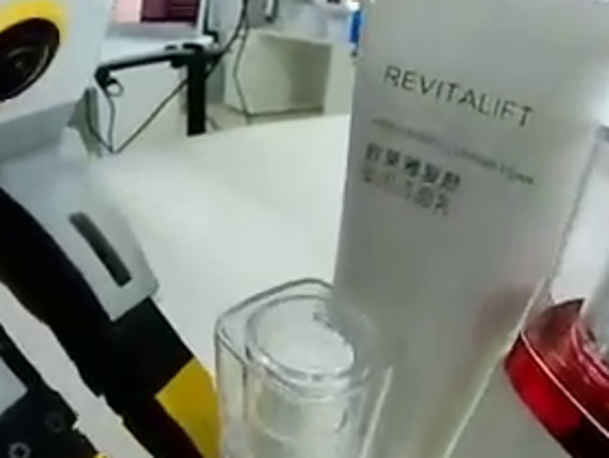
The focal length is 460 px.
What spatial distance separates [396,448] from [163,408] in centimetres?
6.5

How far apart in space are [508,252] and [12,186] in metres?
0.125

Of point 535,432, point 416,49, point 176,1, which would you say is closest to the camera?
point 535,432

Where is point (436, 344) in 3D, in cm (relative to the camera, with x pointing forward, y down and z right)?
(9.5, 2.4, 2.9)

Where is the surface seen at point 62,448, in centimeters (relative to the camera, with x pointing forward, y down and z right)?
(8.8, 4.8, -5.7)

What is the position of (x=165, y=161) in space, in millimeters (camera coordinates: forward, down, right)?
(522, -84, -157)

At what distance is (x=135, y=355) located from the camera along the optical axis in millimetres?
118

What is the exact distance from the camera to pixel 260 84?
140.46 inches

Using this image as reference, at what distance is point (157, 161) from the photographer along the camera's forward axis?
0.524 metres

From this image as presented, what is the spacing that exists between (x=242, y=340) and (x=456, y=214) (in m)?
0.047

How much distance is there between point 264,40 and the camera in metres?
3.414

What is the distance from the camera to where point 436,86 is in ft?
0.282

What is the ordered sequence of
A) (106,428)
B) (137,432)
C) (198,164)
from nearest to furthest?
1. (137,432)
2. (106,428)
3. (198,164)

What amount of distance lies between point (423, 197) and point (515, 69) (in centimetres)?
3.2

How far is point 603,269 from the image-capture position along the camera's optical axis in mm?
67

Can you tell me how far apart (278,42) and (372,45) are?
364.6 cm

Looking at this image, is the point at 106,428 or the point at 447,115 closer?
the point at 447,115

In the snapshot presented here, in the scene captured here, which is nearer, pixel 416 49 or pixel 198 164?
pixel 416 49

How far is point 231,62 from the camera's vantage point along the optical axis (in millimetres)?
3478

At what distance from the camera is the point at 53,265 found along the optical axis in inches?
4.62

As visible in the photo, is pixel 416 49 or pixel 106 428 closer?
pixel 416 49

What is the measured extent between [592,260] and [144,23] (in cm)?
75.9

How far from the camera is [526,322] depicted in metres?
0.080
